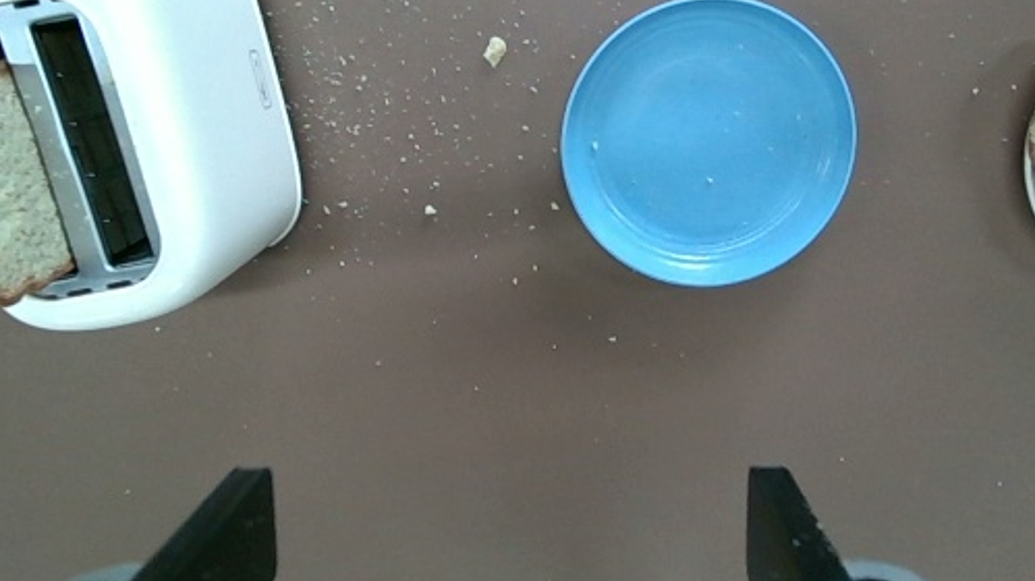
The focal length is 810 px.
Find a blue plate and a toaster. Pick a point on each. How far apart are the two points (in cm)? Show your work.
Blue plate: pixel (708, 125), depth ≈ 55.4 cm
Toaster: pixel (123, 15), depth ≈ 38.9 cm
Difference in the image plane ≈ 31.7 cm
Depth difference = 55.4 − 38.9 = 16.5 cm
Straight-line distance = √(difference in the image plane² + depth difference²) = √(31.7² + 16.5²) = 35.7 cm
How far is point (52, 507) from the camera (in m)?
0.630
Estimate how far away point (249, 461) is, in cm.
62.0
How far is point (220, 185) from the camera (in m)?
0.434
